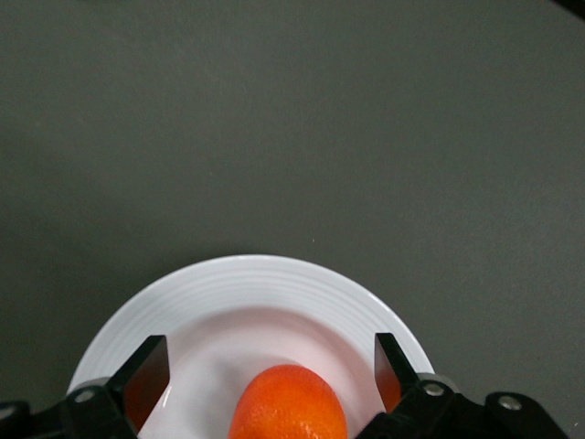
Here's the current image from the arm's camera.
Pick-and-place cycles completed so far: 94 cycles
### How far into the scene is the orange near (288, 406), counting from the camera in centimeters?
The depth is 17.2 cm.

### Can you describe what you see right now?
I see an orange fruit on a white plate between my black gripper fingers, with a plain dark grey surface around it.

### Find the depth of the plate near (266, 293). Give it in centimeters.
It's about 20.4 cm away.

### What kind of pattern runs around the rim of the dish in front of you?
Fine concentric ridges

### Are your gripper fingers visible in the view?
Yes, both are visible.

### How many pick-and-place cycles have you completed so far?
I have completed 94 cycles so far.

